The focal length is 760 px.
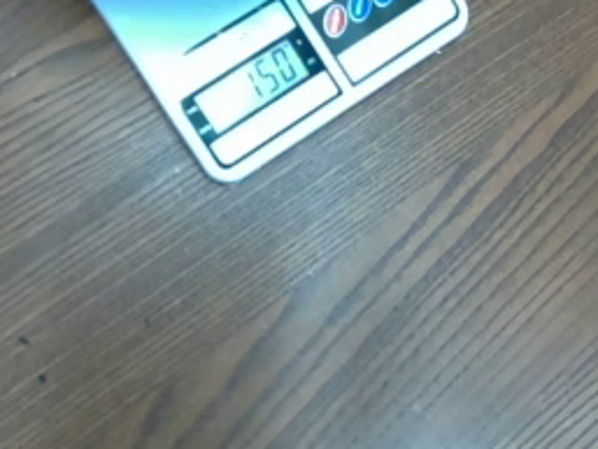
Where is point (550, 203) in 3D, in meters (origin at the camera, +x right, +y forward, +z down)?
(0.130, 0.383, -0.011)

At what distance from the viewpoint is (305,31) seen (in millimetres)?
355

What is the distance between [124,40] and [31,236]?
10.0 cm

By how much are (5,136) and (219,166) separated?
0.101 m

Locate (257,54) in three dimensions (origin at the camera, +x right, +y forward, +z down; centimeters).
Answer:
(-1.9, 35.2, -8.0)

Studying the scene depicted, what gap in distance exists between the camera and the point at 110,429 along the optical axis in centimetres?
36.0

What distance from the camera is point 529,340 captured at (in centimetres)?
37.9

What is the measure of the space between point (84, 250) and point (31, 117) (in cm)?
6.7

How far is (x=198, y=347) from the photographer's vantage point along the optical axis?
1.195 feet

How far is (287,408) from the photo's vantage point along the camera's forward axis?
14.47 inches

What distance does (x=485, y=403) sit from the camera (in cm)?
37.6

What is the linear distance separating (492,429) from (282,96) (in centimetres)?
19.3

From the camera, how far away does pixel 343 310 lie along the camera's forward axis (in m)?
0.371

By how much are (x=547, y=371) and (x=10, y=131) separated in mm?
285

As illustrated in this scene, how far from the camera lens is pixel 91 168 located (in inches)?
14.26

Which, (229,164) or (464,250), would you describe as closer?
(229,164)

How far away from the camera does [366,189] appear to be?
0.374 meters

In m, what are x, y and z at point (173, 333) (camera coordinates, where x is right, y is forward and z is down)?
(-0.057, 0.364, 0.050)

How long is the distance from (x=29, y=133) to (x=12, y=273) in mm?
65
